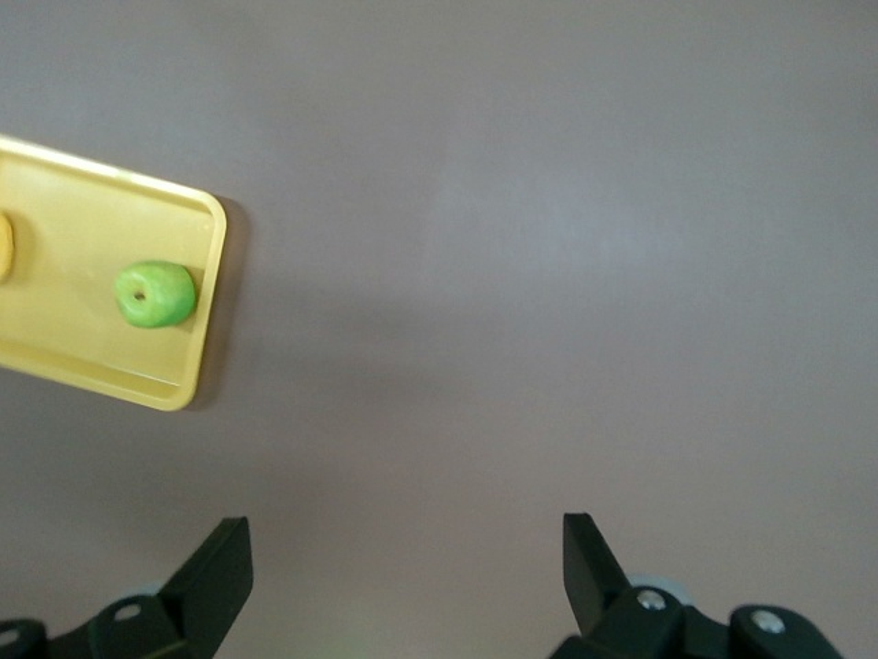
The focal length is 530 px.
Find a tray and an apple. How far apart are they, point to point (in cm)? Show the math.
Tray: pixel (82, 235), depth ≈ 63.3 cm
Apple: pixel (155, 295), depth ≈ 56.3 cm
Gap across the image ≈ 14.8 cm
Depth gap = 63.3 - 56.3 = 7.0 cm
Total distance = sqrt(gap across the image^2 + depth gap^2) = sqrt(14.8^2 + 7.0^2) = 16.4 cm
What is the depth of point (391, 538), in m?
0.668
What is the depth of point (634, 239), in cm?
59.3
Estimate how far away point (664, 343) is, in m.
0.608
